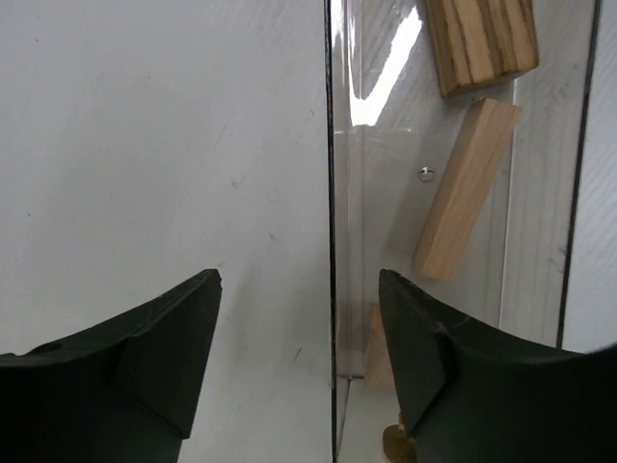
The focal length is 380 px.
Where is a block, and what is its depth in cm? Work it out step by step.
Location: (485, 135)
Endpoints: (432, 277), (498, 102)
Apparent size = √((498 - 432)² + (277 - 102)²) = 187 px
Physical size ≈ 7.7 cm
Depth = focal length · physical size / apparent size = 380 · 7.7 / 187 = 15.6 cm
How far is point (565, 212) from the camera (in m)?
0.170
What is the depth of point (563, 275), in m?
0.176
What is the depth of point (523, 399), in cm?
5.0
